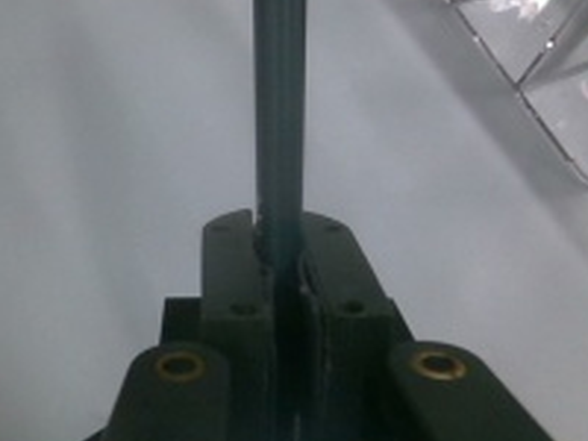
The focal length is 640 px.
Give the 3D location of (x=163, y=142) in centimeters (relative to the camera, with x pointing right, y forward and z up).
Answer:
(-4.1, 19.4, 2.4)

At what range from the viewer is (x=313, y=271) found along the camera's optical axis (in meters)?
0.087

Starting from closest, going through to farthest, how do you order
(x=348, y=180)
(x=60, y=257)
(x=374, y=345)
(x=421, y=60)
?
1. (x=374, y=345)
2. (x=60, y=257)
3. (x=348, y=180)
4. (x=421, y=60)

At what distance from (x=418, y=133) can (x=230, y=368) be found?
0.491 feet

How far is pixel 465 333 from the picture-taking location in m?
0.183

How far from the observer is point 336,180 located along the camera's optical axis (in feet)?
0.650

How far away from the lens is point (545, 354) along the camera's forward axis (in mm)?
184

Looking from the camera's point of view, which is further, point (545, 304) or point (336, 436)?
point (545, 304)

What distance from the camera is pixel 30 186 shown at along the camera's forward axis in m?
0.180

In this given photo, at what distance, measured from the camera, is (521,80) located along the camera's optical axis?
21.8cm

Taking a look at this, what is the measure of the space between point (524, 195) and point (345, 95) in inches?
2.52

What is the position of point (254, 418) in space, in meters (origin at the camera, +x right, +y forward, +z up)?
(-0.005, 0.077, -0.024)

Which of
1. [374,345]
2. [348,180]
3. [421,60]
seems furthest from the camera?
[421,60]

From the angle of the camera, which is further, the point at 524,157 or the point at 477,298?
the point at 524,157

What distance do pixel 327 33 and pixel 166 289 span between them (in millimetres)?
109

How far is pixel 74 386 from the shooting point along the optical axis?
0.516ft

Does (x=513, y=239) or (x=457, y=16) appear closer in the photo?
(x=513, y=239)

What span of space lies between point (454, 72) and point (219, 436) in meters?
0.191

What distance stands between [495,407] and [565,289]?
0.142 m

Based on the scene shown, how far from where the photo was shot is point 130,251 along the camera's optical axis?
17.6cm

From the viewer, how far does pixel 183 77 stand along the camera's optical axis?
20.6 cm

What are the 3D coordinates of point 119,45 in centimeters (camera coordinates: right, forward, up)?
(-5.9, 20.8, 5.9)

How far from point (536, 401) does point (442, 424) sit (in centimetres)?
12.9
